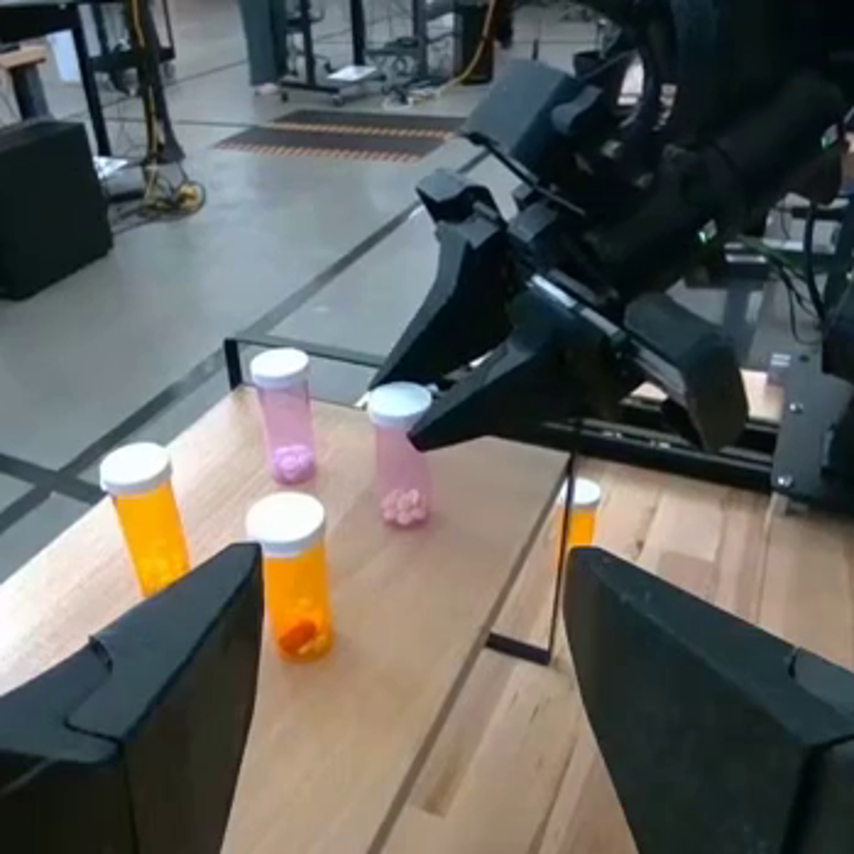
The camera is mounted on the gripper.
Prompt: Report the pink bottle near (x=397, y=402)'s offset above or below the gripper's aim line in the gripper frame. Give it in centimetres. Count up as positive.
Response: -4

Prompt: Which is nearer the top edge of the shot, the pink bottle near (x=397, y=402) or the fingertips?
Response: the pink bottle near (x=397, y=402)

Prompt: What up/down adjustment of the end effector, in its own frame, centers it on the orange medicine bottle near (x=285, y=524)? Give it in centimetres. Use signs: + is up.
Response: -6

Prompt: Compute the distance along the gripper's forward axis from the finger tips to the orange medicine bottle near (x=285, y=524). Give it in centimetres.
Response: 15

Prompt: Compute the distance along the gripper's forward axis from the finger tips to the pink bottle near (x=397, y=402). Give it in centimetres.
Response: 21

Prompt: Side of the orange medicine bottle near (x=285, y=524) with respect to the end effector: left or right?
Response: left

